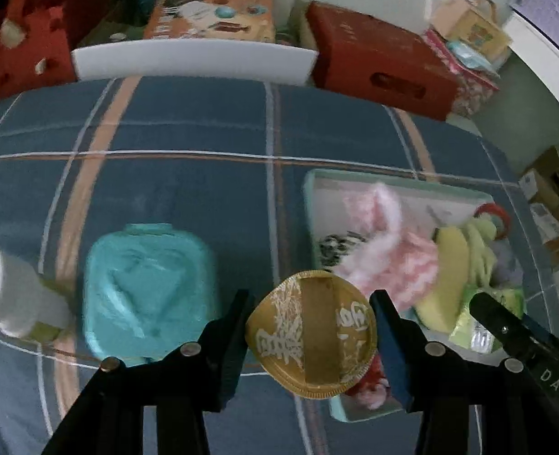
The depth at point (484,289) is 23.0 cm.
In this image, the depth of point (96,310) is roughly 12.8 cm.
Measured point to point, point (163,237) and point (484,289) are 29.6 cm apart.
Looking through the camera, point (93,325) is about 12.4 cm away.
Relative to the camera, point (498,276) sits at a depth of 25.8 cm.
The real-world distance between point (96,310) and point (93,325) is approximately 0.9 cm.
The depth of point (388,143) exceeds that of point (163,237) by 20.8 cm.
